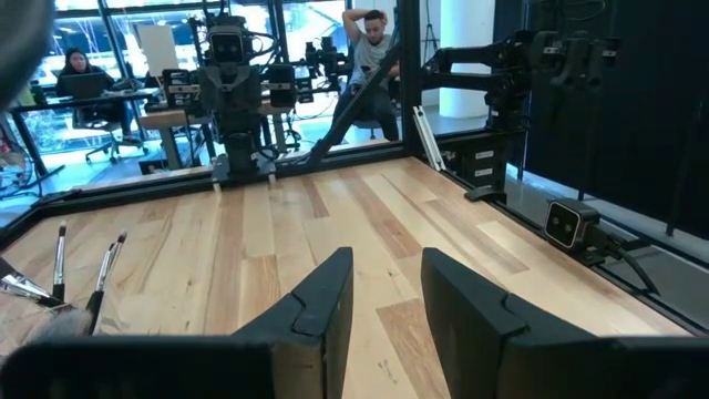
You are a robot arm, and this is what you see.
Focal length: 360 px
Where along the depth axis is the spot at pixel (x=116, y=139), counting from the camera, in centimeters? around 352.8 cm
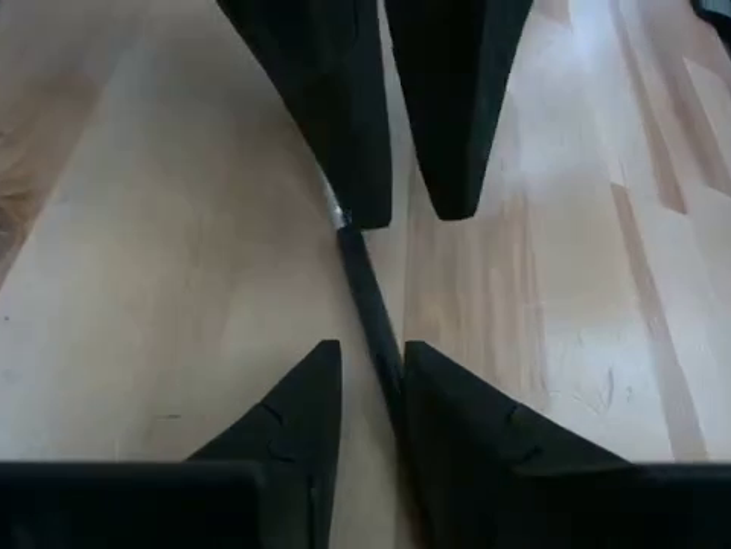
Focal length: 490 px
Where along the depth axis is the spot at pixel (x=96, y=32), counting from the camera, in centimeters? around 13.0 cm
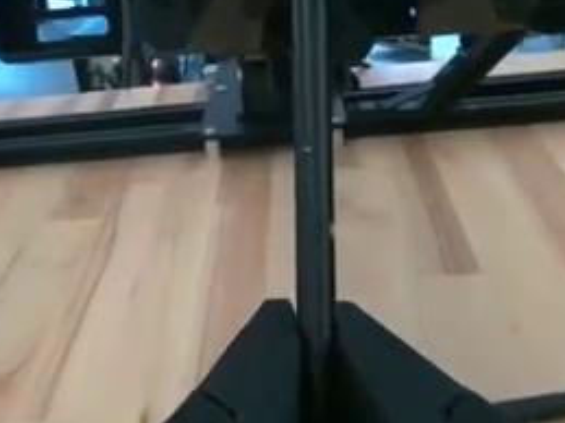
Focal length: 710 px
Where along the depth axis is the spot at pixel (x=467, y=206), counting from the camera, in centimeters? around 51.7 cm
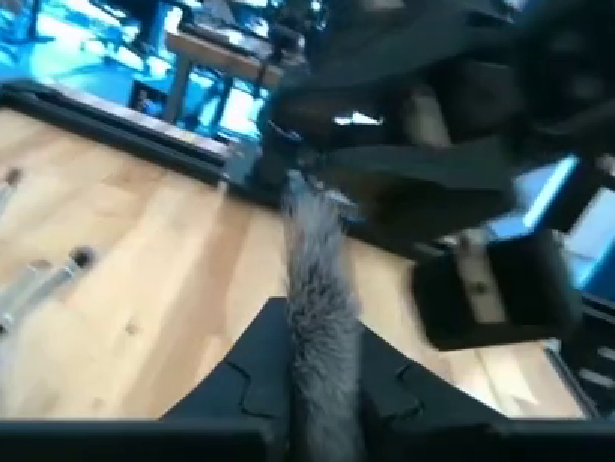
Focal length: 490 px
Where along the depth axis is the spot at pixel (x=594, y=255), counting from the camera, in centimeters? around 319.2 cm
